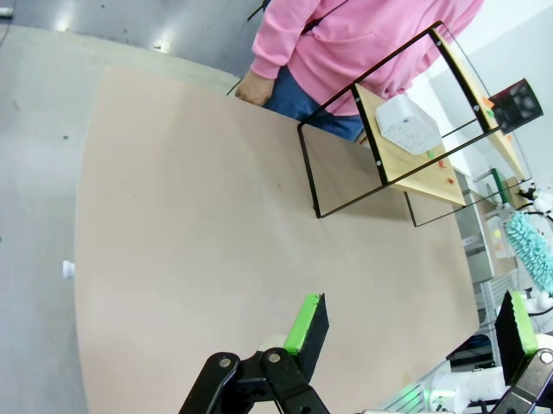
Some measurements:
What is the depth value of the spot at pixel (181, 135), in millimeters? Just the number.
532
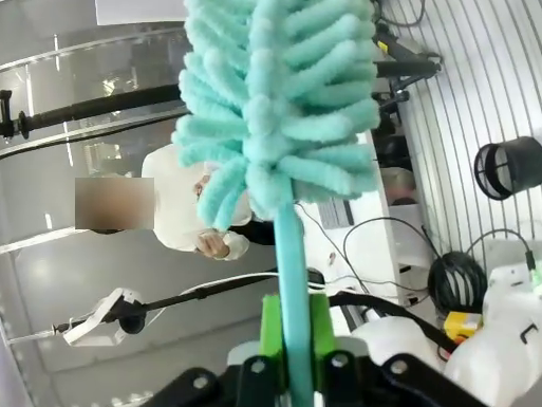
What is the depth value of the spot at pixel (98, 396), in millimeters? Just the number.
2372
